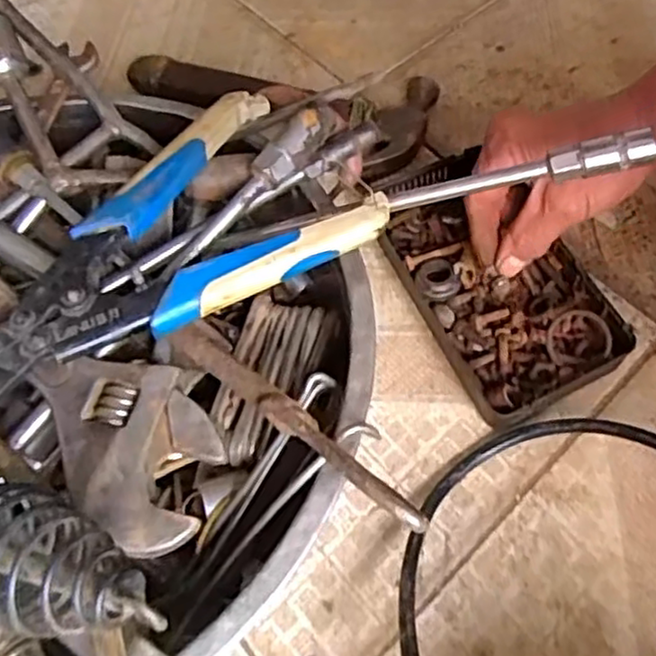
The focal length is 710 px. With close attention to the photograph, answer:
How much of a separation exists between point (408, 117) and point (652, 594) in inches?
13.47

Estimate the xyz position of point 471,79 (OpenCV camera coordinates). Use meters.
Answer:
(0.121, -0.209, 0.562)

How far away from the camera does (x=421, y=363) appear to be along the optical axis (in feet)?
1.487

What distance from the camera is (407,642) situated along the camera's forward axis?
1.116 feet

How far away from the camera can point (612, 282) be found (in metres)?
0.466

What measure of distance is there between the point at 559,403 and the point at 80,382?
276 mm

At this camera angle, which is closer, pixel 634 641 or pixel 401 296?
pixel 634 641

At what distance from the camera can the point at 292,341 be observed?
36.5 cm

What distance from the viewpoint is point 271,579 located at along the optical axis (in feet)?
0.920

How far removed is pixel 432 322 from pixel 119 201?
0.671ft

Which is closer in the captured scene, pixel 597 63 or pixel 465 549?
pixel 465 549

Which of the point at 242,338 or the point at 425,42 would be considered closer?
the point at 242,338

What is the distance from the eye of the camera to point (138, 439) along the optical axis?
11.26 inches

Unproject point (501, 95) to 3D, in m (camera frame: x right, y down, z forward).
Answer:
(0.142, -0.189, 0.546)

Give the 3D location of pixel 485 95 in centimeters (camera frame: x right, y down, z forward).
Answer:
(13.0, -19.1, 55.1)

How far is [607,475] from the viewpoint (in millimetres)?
414

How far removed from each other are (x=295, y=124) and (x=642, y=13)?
42.1cm

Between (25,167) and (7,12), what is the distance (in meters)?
0.107

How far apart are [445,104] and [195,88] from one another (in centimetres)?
20.0

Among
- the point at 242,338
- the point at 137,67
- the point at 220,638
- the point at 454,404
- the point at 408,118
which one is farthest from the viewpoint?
the point at 137,67

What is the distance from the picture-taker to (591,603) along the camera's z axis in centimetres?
38.7

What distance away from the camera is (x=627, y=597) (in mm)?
385

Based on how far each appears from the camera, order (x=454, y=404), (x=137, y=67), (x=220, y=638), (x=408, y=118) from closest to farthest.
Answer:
(x=220, y=638), (x=454, y=404), (x=408, y=118), (x=137, y=67)
